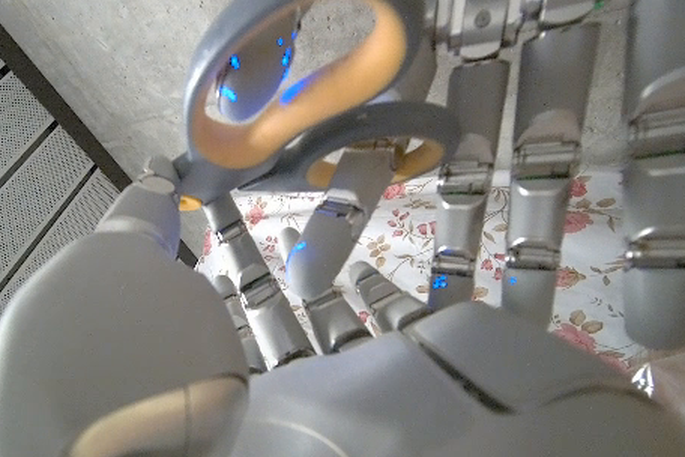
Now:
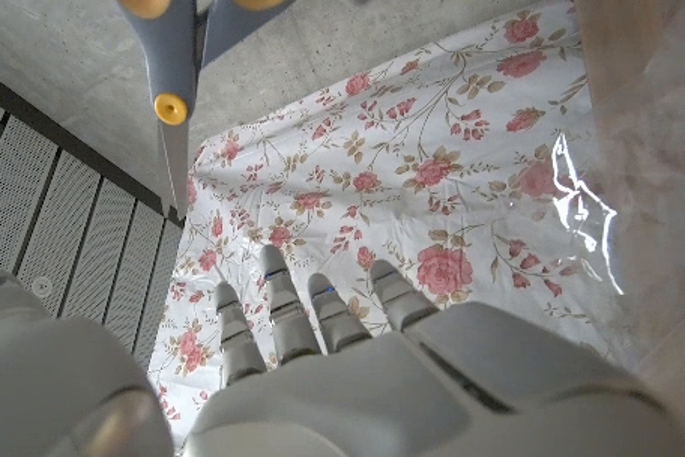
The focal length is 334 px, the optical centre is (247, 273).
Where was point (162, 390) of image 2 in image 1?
hidden
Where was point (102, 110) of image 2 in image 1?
[144, 143]
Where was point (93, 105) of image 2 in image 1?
[137, 137]
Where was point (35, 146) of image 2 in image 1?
[72, 158]
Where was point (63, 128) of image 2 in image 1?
[104, 149]
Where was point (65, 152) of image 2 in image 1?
[99, 171]
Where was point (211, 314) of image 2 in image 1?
hidden
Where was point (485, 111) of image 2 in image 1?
hidden
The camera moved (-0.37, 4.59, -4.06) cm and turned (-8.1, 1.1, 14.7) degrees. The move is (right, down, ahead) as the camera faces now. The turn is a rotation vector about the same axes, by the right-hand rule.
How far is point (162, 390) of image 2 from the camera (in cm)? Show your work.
Same point in image 1: hidden, so can't triangulate
Depth by eye: about 80.3 cm
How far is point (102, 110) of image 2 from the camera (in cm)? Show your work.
Same point in image 1: (144, 143)
Lens distortion: small, but non-square pixels can throw off triangulation
Depth by eye: about 129.5 cm
